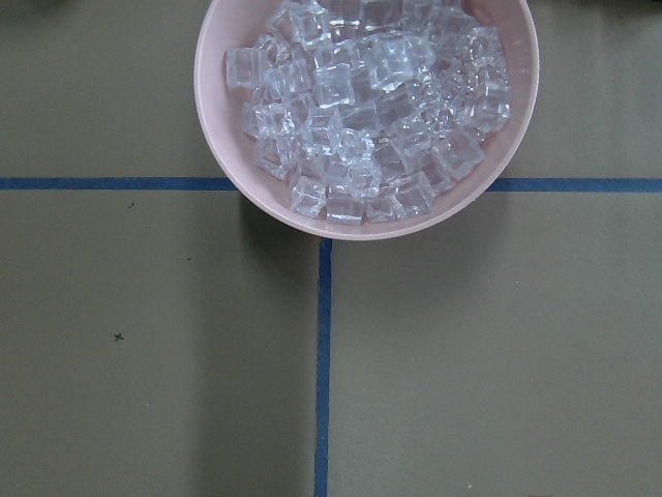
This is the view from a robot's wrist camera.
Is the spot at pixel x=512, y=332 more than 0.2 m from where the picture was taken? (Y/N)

Y

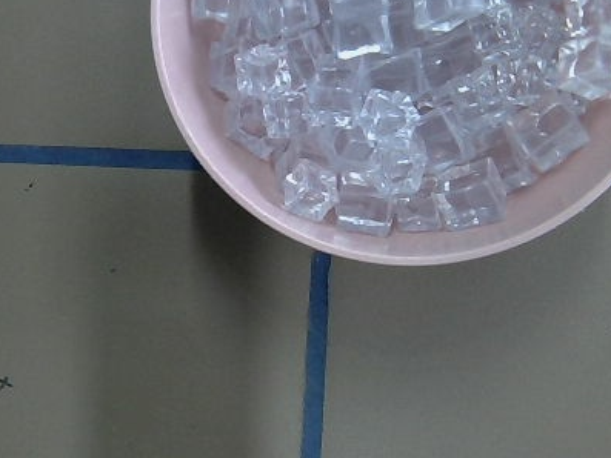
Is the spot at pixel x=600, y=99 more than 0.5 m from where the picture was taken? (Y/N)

N

